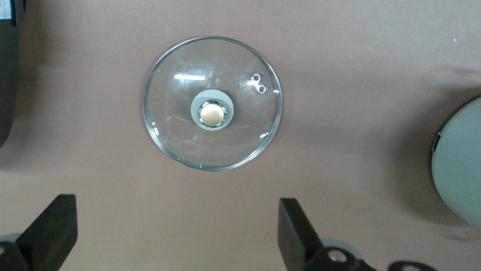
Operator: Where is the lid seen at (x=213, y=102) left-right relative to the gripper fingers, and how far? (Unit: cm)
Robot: Roughly 3 centimeters right.
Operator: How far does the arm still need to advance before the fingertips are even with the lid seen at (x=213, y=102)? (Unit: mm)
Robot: Around 391 millimeters forward.
